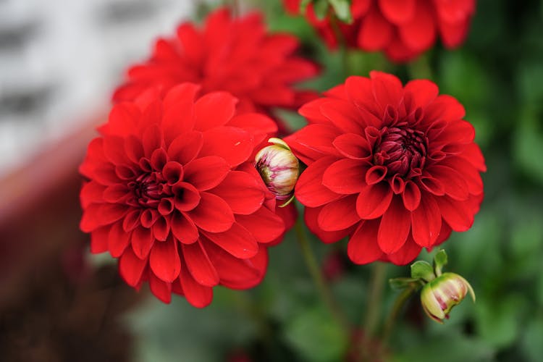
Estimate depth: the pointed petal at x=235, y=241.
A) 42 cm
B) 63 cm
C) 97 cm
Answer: A
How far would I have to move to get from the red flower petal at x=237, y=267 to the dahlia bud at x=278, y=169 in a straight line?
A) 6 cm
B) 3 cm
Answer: A
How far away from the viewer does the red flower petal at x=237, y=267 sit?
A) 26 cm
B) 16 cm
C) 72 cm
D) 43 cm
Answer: D
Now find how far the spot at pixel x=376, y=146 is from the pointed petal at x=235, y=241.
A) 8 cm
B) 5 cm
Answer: A
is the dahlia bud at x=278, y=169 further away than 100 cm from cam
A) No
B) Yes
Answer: A
